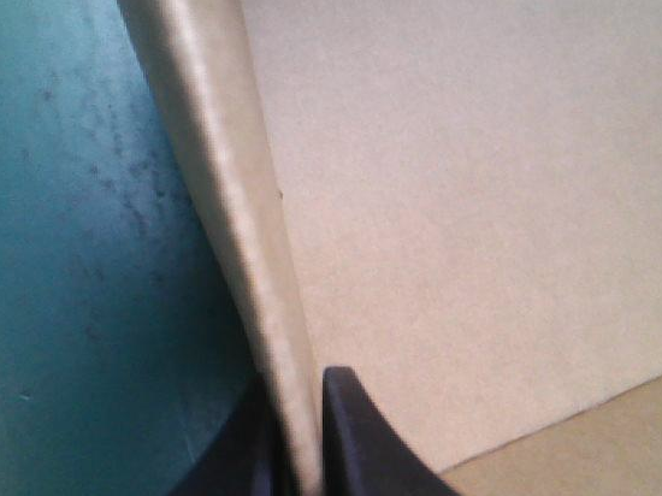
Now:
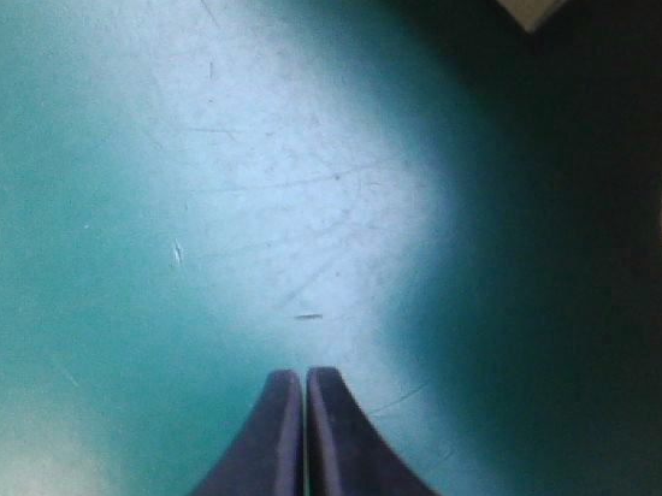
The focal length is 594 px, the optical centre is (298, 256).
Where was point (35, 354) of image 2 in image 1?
out of view
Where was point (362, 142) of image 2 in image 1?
out of view
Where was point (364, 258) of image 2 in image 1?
out of view
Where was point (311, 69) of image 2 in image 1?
out of view
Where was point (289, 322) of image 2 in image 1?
out of view
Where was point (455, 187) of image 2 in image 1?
out of view
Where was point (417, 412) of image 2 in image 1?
out of view
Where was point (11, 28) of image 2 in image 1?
out of view
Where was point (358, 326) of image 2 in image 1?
out of view
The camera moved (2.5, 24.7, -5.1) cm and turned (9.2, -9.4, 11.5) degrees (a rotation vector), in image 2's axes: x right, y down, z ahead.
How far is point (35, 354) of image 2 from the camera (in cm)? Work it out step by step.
Match in image 1: out of view, so can't triangulate
Estimated depth ≈ 19.9 cm
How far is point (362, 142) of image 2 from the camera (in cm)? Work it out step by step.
Match in image 1: out of view, so can't triangulate
Estimated depth ≈ 21.8 cm
